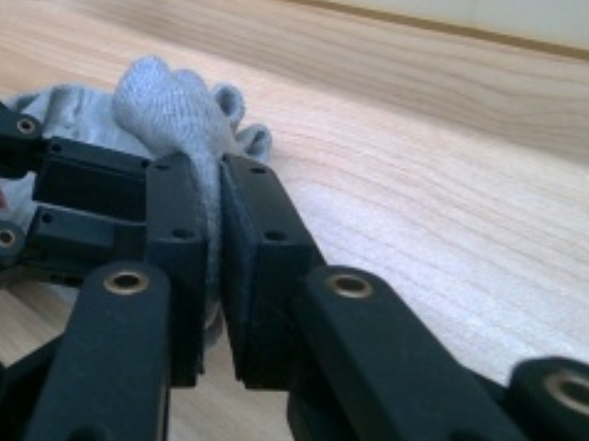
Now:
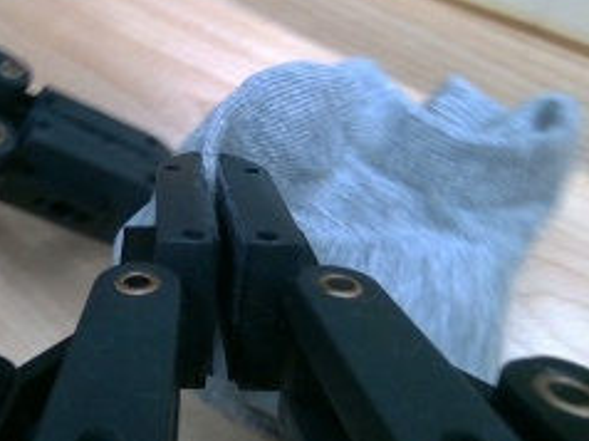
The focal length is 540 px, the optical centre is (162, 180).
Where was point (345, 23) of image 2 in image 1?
[197, 26]
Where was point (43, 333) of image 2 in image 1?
out of view
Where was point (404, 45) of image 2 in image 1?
[235, 33]
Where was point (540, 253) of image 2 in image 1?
[297, 154]
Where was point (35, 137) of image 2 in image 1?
moved
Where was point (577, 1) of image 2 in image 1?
out of view
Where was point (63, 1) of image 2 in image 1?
[10, 50]
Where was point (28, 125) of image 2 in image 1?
moved
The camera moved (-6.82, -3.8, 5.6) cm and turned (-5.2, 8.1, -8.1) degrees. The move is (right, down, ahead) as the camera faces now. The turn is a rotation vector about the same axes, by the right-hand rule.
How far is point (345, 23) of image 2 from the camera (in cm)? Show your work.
In image 1: (197, 26)
Lens distortion: small
Without the rotation = (197, 26) rotated by (5.2, -8.1, 8.1) degrees = (146, -27)
Parallax in x = 146 - 345 = -199 px
Pixels from centre = 146 - 162 = -16 px
Depth = (focal length * move right - pixels from centre * move ahead) / parallax = (540 * (-6.82) - (-16) * 5.6) / (-199) = (-3682.8 - (-89.6)) / (-199) = -3593.2 / (-199) = 18.1 cm
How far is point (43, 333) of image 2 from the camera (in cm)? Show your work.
In image 1: out of view, so can't triangulate
Estimated depth ~ 12.9 cm
